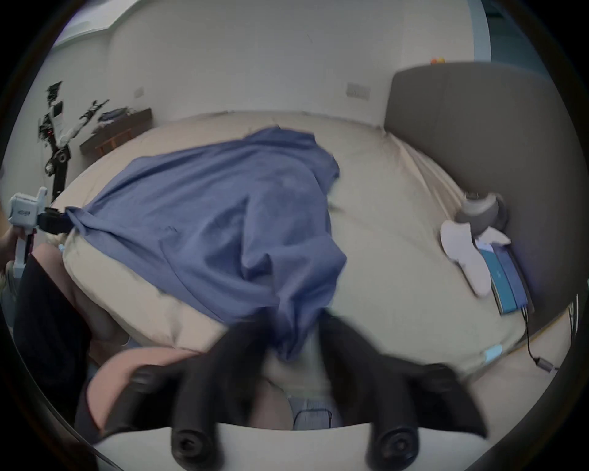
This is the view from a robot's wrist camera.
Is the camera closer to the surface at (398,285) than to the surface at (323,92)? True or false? true
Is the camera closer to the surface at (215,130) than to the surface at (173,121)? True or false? true
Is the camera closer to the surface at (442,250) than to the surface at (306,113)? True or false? true
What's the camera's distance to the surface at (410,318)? 0.126 m
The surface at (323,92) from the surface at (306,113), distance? 0.428 m
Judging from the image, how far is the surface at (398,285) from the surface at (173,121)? 1.683 m
